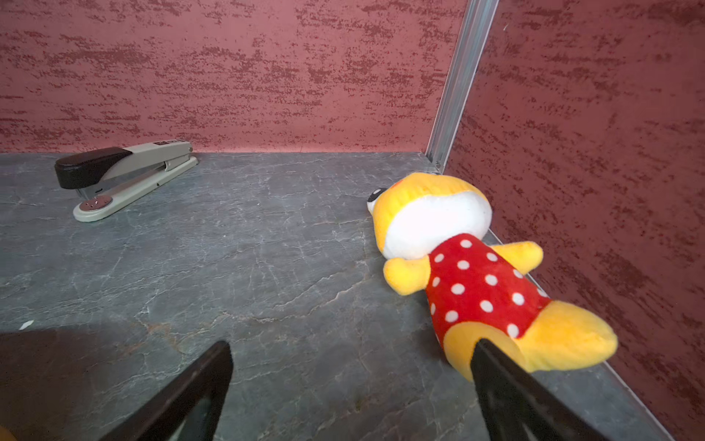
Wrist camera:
What is the depth value of the point at [77, 297] in cm? Format: JSON
Answer: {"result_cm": 20.9}
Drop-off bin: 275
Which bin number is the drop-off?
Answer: The drop-off bin is number 275.
Where along the depth axis is the point at [293, 366], counting from the camera in cm? Format: JSON
Answer: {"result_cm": 18.4}
How far off is the plush toy at [458, 267] from the point at [249, 50] in cm? Format: JSON
Answer: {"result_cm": 39.8}
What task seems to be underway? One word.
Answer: Picking
Looking at this photo, what's the depth of the point at [610, 261] in cm? Format: JSON
Answer: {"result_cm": 25.0}
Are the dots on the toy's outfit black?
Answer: No, they're white.
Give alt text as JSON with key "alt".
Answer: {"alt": "A stapler and a yellow plush toy on a dark grey surface beside reddish walls, seen past two gripper fingers."}
